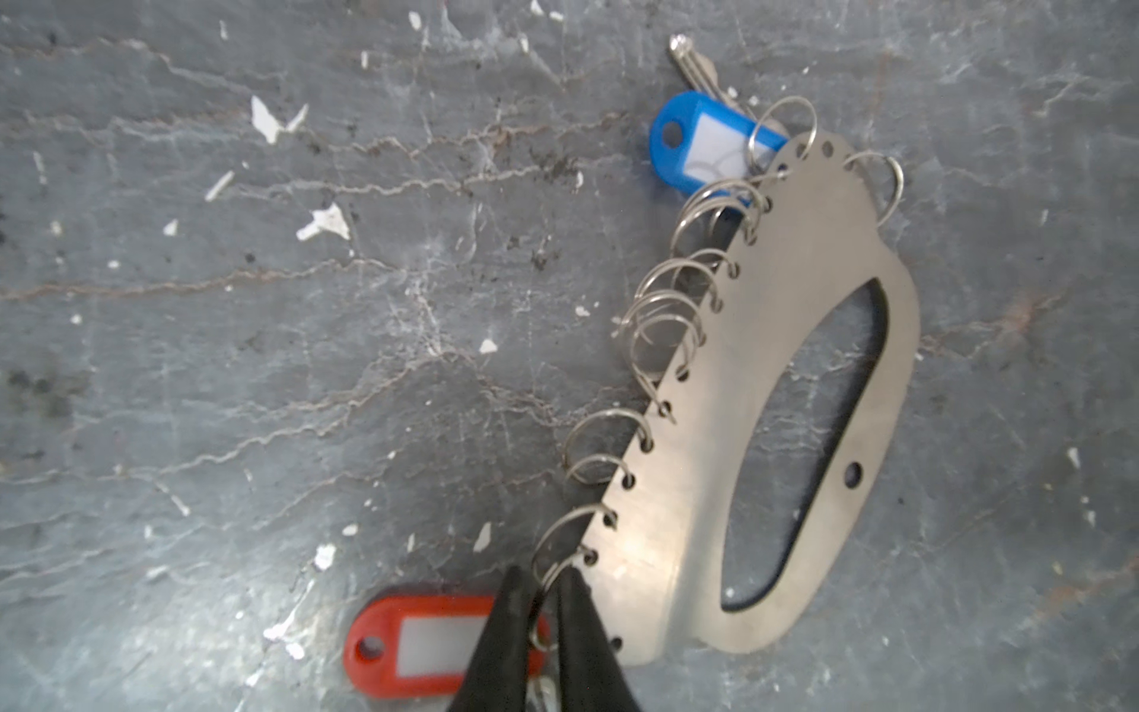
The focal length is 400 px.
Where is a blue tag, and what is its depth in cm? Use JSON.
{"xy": [710, 143], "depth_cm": 10.7}
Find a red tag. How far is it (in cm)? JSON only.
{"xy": [425, 645], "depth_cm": 9.8}
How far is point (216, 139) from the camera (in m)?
0.089
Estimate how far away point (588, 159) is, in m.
0.108
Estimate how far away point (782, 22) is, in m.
0.123
